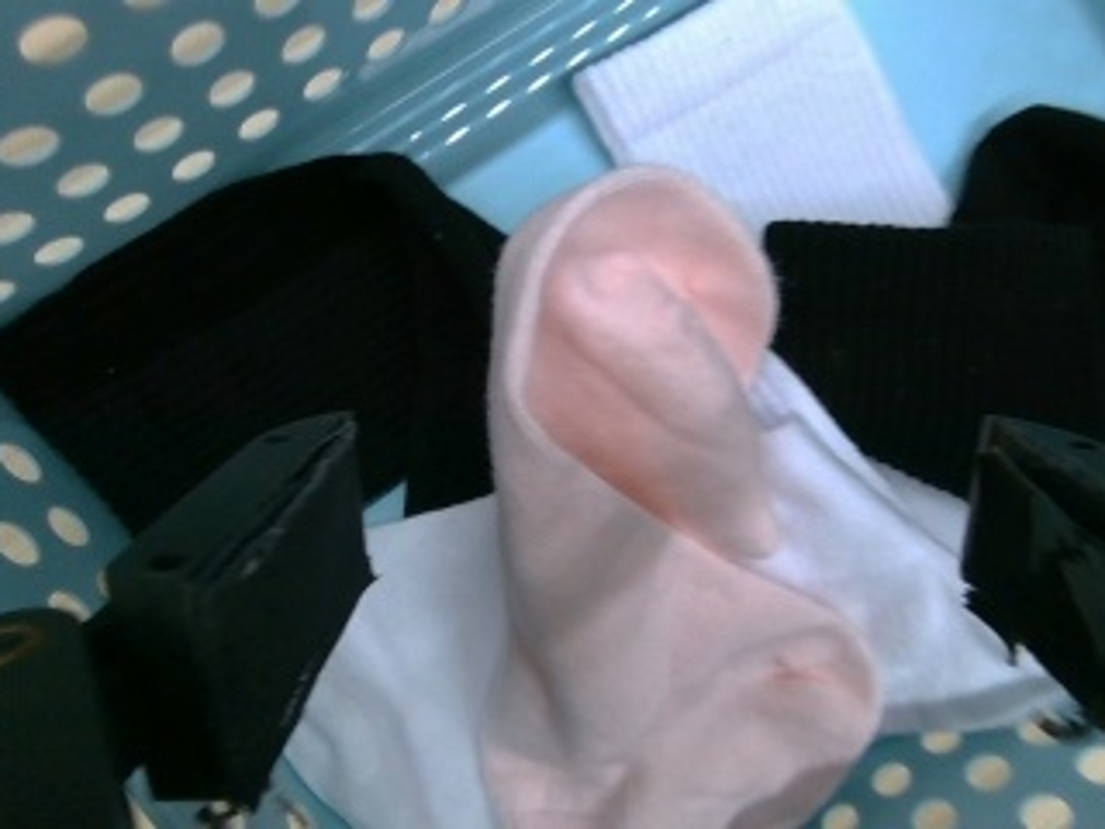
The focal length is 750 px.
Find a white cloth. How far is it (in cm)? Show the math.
Pixel: (747, 98)
Opposite edges: (596, 120), (897, 109)
Apparent size = sqrt((897 - 596)^2 + (120 - 109)^2) = 301 px
True size ≈ 7.6 cm
Distance = focal length * true size / apparent size = 750 * 7.6 / 301 = 18.9 cm
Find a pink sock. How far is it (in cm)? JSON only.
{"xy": [681, 716], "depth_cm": 15.2}
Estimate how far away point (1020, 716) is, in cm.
16.1
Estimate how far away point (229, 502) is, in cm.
7.6
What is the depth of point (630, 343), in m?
0.115
